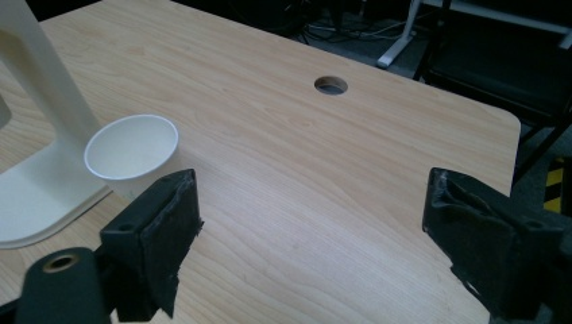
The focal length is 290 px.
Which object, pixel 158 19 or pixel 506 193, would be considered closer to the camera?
pixel 506 193

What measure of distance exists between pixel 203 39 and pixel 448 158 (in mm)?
438

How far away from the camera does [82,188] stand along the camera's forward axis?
0.29 meters

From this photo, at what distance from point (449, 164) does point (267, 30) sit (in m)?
1.67

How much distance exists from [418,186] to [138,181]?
0.27 metres

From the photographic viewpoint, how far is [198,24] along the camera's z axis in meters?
0.56

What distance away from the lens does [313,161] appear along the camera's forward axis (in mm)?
337

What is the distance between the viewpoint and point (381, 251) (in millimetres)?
267

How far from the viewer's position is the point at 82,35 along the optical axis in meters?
0.52

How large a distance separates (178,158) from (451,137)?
0.33 m

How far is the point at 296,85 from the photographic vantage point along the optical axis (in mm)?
433

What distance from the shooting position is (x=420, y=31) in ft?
6.41

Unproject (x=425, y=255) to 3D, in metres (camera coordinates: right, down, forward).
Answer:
(0.127, 0.085, 0.265)

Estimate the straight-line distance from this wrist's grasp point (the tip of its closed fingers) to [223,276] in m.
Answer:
0.17

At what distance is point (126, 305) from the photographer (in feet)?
0.21

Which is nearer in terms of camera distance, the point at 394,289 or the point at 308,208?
the point at 394,289

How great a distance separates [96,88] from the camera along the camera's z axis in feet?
1.37

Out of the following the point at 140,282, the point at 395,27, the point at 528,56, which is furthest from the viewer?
the point at 395,27

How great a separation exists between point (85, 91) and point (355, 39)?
1.84m

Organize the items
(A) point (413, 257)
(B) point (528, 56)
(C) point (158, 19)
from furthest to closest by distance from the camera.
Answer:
1. (B) point (528, 56)
2. (C) point (158, 19)
3. (A) point (413, 257)

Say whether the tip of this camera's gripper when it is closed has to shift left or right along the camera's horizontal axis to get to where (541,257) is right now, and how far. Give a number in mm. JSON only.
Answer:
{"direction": "right", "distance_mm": 44}

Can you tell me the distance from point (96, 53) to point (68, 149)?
248mm

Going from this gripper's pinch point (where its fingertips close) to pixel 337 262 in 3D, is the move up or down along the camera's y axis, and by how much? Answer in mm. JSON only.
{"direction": "down", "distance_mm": 83}

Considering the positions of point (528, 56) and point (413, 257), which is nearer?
point (413, 257)

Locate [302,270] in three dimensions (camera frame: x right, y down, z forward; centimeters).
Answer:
(1.5, 9.4, 25.3)

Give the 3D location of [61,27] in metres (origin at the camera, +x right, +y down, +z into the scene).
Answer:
(-0.415, -0.248, 0.538)

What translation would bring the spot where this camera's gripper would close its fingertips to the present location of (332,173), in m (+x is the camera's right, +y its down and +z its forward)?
(0.043, 0.006, 0.214)
